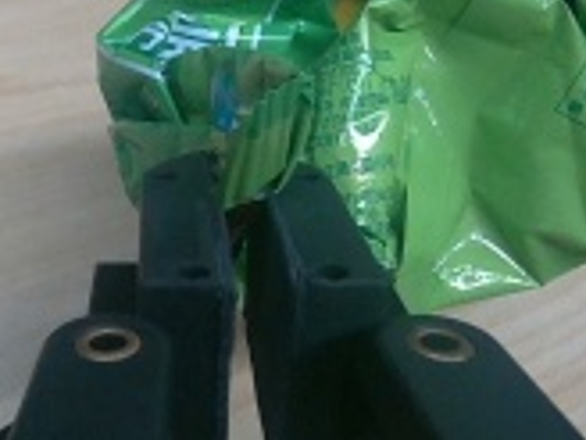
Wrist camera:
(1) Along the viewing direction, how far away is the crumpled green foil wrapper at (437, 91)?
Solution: 13 centimetres.
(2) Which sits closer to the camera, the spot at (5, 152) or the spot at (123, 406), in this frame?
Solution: The spot at (123, 406).
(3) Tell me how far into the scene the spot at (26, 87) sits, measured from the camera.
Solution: 23 centimetres.
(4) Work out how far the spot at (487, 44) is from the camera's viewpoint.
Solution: 13 centimetres.
